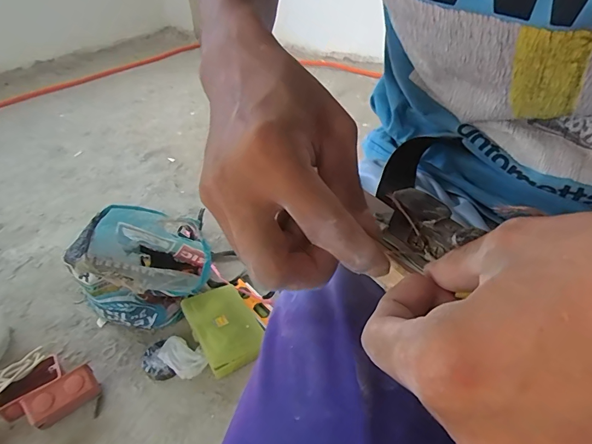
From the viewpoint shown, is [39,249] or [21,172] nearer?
[39,249]

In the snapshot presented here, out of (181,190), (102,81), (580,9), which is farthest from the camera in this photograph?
(102,81)

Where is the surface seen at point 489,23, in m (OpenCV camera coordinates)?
(0.084, -0.087, 0.169)

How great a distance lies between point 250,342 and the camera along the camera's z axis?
697 mm

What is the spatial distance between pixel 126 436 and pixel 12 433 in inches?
7.32

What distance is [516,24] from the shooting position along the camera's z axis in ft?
0.53

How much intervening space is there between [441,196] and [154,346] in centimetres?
63.7

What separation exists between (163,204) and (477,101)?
3.436ft

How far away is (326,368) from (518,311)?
98 millimetres

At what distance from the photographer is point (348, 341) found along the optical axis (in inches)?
7.15

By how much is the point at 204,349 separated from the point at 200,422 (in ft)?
0.38

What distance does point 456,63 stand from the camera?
8.00 inches

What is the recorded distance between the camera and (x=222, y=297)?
78.0 cm

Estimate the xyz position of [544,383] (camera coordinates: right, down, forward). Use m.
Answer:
(0.058, 0.038, 0.091)

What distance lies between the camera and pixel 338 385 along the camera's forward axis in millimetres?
167

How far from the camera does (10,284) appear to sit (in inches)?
34.92

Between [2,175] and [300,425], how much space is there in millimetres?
1438

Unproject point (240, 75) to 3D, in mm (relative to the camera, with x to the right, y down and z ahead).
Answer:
(-27, -72, 191)

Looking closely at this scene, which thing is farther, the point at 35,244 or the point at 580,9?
the point at 35,244

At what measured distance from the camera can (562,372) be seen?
0.09 m

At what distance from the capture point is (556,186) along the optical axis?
0.23 metres

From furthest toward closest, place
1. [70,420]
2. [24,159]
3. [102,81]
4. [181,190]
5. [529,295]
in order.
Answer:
[102,81], [24,159], [181,190], [70,420], [529,295]

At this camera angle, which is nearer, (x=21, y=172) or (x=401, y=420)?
(x=401, y=420)
